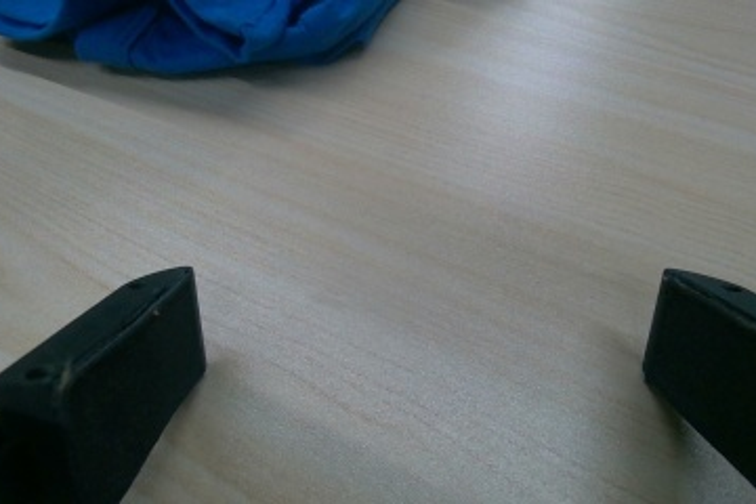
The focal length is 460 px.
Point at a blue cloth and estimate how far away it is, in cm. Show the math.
Pixel: (187, 30)
Edges: (9, 37), (370, 37)
Size in pixels = 370 − 9 = 361 px
Real size ≈ 11.8 cm
Distance from the camera = focal length × real size ÷ size in pixels = 460 × 11.8 ÷ 361 = 15.0 cm
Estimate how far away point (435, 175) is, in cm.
12.8
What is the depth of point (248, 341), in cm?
10.0
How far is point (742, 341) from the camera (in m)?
0.06
